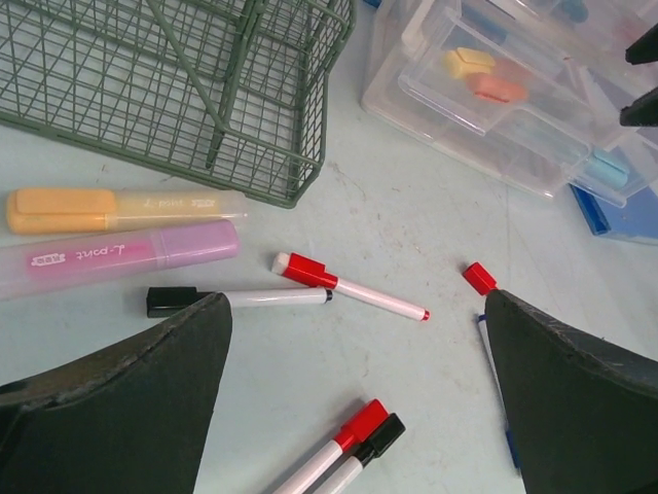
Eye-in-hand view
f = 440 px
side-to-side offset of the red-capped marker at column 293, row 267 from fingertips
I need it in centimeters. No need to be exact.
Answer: Left 4 centimeters
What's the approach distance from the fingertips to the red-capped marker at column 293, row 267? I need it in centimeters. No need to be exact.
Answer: About 8 centimeters
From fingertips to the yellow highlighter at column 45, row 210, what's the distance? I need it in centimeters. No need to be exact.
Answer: About 17 centimeters
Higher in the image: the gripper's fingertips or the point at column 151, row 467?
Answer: The gripper's fingertips
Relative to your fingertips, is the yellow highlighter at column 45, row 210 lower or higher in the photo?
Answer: Higher
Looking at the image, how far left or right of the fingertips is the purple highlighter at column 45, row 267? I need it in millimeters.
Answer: Left 143 millimeters
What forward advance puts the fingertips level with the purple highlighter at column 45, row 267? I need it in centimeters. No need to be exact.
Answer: About 4 centimeters
